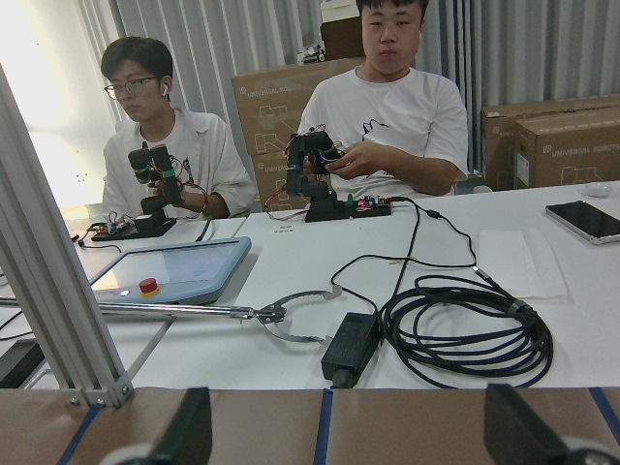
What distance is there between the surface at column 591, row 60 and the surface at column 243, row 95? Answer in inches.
About 87.6 inches

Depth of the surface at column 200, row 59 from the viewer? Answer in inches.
About 123.5 inches

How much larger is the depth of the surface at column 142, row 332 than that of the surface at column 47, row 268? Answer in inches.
About 12.7 inches

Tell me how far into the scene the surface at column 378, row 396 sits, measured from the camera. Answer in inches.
About 16.8 inches

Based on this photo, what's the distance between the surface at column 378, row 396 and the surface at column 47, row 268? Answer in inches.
About 12.8 inches

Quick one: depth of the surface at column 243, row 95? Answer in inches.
About 107.6 inches

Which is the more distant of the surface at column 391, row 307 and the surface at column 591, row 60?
The surface at column 591, row 60

